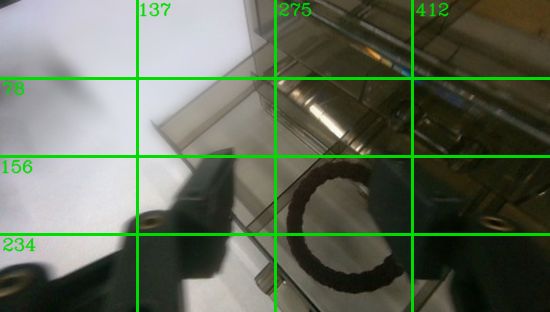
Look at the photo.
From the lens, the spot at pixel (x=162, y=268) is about 5 centimetres away.
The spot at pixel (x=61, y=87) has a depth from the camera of 26 centimetres.
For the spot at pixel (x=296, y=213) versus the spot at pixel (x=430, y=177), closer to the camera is the spot at pixel (x=430, y=177).
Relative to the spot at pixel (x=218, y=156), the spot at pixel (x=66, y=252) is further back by 8 centimetres.
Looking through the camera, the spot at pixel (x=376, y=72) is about 12 centimetres away.
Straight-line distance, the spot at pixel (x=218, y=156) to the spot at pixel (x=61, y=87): 25 centimetres.
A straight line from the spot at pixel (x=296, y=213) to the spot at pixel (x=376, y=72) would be 7 centimetres long.
